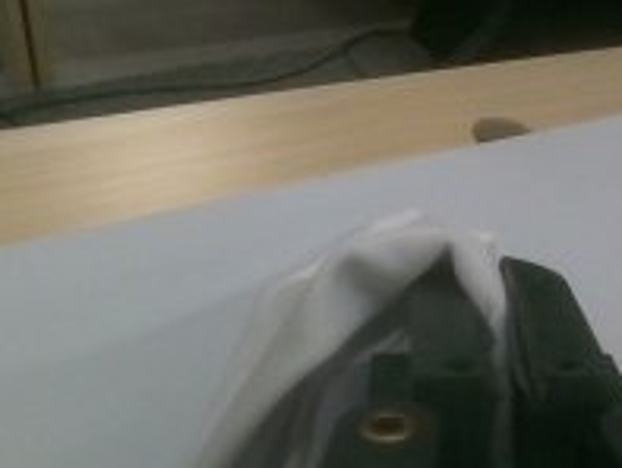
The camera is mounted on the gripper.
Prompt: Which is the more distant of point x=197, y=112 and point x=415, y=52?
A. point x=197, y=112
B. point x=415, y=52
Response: B. point x=415, y=52

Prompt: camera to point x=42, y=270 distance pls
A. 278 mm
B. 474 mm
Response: A. 278 mm

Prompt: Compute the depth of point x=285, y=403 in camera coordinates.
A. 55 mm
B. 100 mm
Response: B. 100 mm

